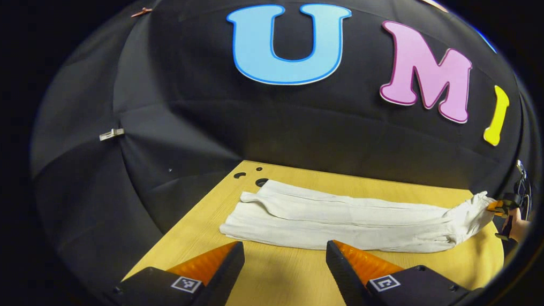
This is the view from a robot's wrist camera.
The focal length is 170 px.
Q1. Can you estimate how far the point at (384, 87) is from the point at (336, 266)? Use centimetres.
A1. 46

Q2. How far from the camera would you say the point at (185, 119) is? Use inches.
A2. 23

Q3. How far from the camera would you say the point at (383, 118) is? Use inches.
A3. 16

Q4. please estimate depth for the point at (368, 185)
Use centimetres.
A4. 52

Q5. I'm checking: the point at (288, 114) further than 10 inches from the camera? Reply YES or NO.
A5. YES.

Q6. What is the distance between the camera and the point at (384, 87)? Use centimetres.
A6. 35

